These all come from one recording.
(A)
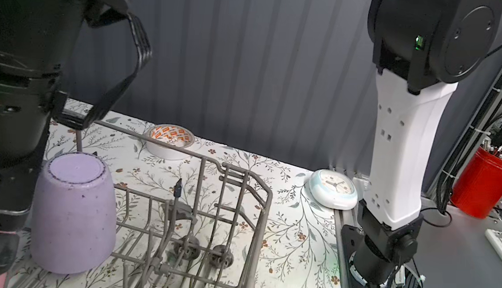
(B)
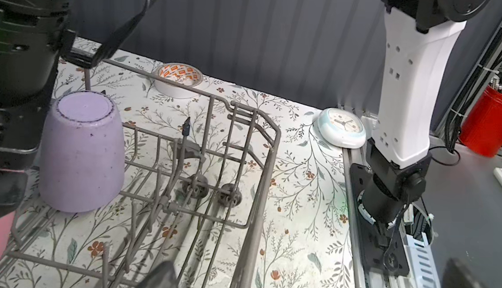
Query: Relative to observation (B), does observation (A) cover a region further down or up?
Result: up
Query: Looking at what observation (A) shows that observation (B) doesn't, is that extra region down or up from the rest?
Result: up
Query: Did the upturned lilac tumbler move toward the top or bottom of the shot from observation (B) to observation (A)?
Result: bottom
